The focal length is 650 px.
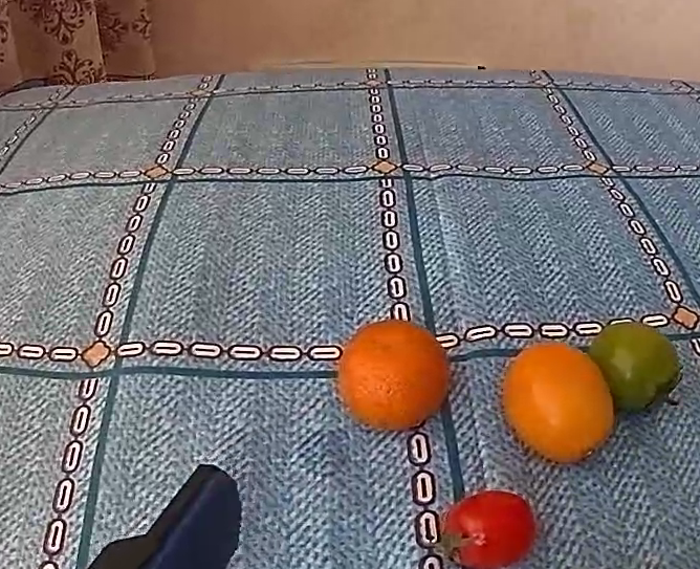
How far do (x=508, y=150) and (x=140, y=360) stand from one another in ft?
0.793

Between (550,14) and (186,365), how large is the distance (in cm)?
99.8

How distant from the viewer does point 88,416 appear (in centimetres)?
22.5

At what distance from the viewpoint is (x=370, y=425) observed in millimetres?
220

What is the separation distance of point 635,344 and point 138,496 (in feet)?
0.594

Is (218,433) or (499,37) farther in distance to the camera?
(499,37)

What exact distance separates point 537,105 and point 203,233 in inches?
9.82

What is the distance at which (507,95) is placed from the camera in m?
0.429

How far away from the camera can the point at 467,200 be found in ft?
1.053

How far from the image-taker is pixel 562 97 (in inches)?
16.93

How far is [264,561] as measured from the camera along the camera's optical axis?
18.7 centimetres

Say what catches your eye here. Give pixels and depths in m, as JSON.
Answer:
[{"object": "blue checked bedspread", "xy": [248, 277], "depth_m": 0.283}, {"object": "red tomato", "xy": [489, 528], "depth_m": 0.172}]

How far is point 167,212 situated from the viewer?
31.5 cm

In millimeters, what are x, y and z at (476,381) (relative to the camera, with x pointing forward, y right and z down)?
(238, 47, 37)

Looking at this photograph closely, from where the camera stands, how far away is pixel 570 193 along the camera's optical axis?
0.330 metres

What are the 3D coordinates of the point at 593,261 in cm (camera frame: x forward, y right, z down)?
(28.4, 11.2, -1.1)

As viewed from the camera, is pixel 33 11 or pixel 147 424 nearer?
pixel 147 424

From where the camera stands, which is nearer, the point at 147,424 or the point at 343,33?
the point at 147,424
